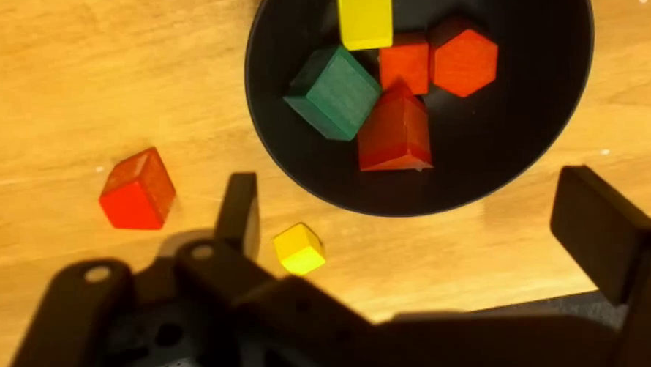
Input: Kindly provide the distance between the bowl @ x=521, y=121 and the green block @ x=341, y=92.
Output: 4.1 in
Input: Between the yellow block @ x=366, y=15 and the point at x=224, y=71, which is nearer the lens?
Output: the yellow block @ x=366, y=15
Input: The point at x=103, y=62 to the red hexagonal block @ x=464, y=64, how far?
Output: 8.2 in
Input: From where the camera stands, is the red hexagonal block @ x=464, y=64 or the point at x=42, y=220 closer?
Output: the red hexagonal block @ x=464, y=64
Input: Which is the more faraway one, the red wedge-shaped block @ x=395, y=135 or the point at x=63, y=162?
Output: the point at x=63, y=162
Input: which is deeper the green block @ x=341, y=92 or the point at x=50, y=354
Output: the green block @ x=341, y=92
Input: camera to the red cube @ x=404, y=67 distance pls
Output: 12.0 in
